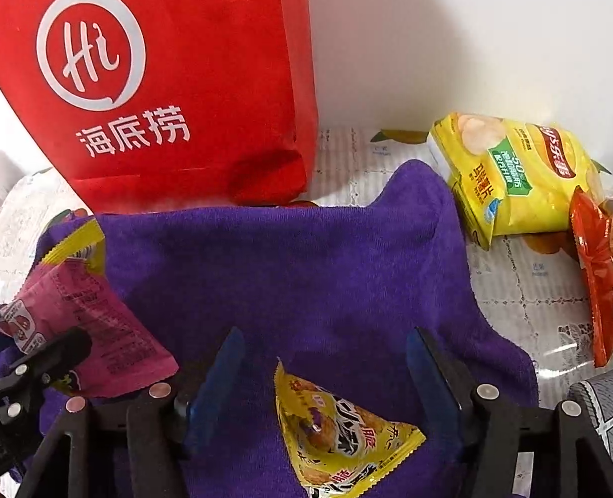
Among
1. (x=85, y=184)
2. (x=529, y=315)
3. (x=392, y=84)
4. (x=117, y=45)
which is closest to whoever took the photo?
(x=117, y=45)

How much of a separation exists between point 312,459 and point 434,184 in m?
0.166

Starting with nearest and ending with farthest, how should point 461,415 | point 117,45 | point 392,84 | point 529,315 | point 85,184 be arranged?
point 461,415, point 117,45, point 529,315, point 85,184, point 392,84

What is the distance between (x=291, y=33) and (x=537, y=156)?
194mm

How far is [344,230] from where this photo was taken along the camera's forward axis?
0.184 m

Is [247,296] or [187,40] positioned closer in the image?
[187,40]

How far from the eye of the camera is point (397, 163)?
25.3cm

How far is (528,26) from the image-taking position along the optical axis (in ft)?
0.534

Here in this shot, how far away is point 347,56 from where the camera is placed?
227 mm

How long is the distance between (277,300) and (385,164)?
0.151 meters

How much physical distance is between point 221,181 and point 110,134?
0.287 feet

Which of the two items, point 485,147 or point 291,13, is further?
point 485,147

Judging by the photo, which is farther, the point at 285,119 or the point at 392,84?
the point at 392,84

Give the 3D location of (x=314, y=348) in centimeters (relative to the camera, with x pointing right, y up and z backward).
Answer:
(0.4, -5.7, -17.0)

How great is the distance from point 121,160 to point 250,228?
111 millimetres

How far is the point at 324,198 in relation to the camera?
0.239 m

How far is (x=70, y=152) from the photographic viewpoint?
17.9 cm

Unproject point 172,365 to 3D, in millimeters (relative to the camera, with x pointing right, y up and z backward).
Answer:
(-82, -70, -165)

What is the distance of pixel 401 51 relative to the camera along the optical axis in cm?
21.6

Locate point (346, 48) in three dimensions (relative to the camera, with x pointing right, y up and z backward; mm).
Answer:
(31, 171, -220)

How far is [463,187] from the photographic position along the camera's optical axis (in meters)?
0.195

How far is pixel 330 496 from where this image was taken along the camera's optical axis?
11.0 centimetres

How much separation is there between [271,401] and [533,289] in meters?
0.193
